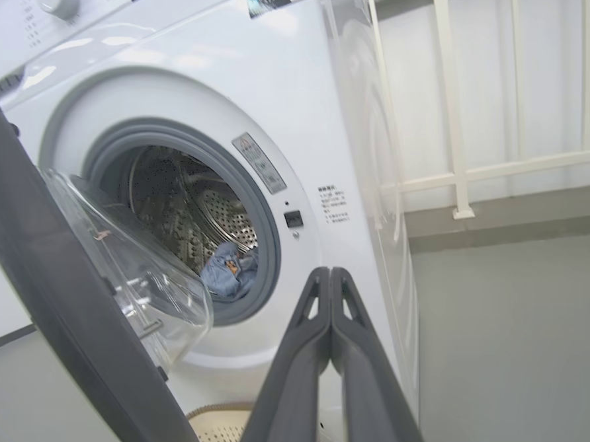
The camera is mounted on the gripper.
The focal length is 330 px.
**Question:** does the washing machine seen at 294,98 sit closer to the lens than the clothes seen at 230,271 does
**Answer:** yes

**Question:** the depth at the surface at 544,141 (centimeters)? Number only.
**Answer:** 92.9

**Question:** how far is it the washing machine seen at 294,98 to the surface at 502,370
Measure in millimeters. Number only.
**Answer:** 627

